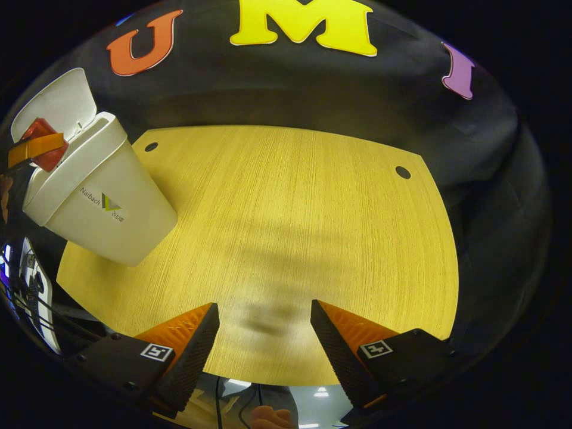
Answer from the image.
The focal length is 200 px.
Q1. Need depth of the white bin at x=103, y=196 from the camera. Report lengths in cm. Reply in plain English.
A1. The white bin at x=103, y=196 appears at a camera distance of 17 cm.

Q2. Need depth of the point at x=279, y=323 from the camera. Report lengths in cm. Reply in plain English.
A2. The point at x=279, y=323 appears at a camera distance of 28 cm.

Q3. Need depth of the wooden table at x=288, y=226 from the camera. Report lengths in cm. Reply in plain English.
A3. The wooden table at x=288, y=226 appears at a camera distance of 38 cm.

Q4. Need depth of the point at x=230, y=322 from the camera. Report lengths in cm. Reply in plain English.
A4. The point at x=230, y=322 appears at a camera distance of 27 cm.

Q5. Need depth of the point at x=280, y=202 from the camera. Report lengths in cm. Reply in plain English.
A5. The point at x=280, y=202 appears at a camera distance of 41 cm.

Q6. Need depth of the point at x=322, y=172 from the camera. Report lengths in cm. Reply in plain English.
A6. The point at x=322, y=172 appears at a camera distance of 47 cm.

